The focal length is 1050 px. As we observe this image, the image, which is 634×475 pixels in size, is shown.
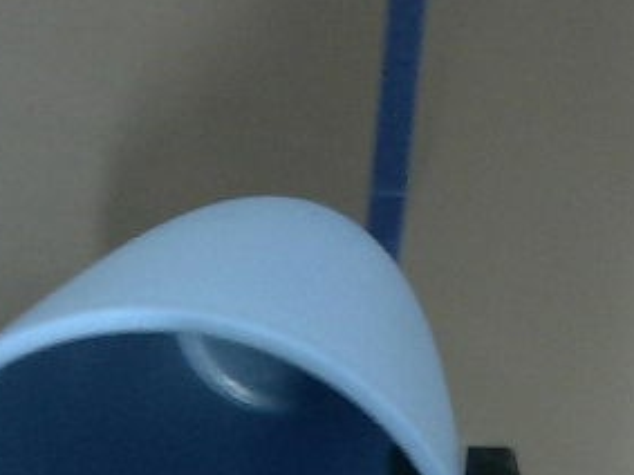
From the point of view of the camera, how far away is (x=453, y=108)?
26.3 centimetres

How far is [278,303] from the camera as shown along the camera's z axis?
5.83 inches

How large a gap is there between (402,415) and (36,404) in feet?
0.287

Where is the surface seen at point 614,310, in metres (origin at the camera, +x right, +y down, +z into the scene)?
(0.082, 0.020, 0.285)

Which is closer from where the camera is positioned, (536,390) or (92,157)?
(92,157)

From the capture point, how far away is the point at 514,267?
27.6 centimetres

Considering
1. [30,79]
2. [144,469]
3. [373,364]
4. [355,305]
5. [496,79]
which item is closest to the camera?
[373,364]

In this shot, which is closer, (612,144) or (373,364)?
(373,364)

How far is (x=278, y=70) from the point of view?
252mm

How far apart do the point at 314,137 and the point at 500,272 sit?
0.204ft

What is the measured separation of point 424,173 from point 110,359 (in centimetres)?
9.3

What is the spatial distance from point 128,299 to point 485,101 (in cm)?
14.8

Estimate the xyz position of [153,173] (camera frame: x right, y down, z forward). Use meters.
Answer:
(-0.038, -0.015, 0.251)

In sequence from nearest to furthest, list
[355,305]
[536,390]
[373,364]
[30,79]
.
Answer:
[373,364] < [355,305] < [30,79] < [536,390]

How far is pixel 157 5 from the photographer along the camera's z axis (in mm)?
244

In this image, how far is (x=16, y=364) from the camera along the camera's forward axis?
18.9 centimetres

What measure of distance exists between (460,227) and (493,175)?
1.6 cm

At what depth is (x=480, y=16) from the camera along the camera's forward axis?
0.260 metres

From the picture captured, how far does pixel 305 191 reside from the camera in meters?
0.260

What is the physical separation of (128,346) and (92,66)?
0.065 meters

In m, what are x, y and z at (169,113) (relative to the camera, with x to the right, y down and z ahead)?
(-0.035, -0.029, 0.249)

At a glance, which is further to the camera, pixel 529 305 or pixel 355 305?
pixel 529 305

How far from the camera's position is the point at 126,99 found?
0.246m
